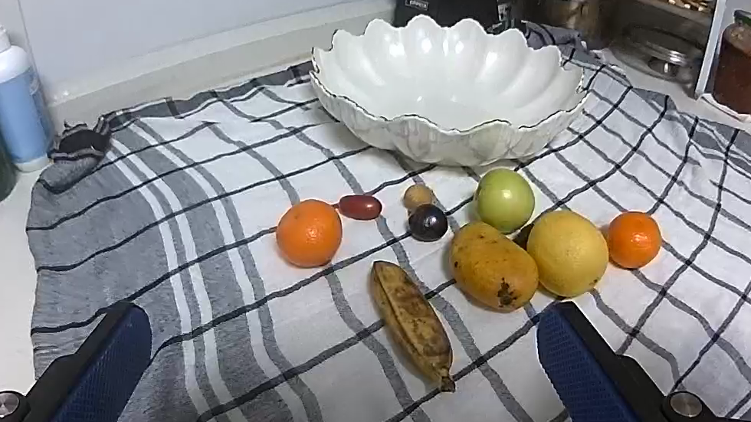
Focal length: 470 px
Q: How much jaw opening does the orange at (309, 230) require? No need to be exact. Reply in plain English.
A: The orange at (309, 230) measures 5 cm across.
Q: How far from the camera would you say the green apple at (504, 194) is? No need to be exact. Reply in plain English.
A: The camera sees the green apple at (504, 194) at a depth of 33 cm.
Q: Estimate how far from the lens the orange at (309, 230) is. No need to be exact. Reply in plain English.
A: The orange at (309, 230) has a depth from the camera of 31 cm.
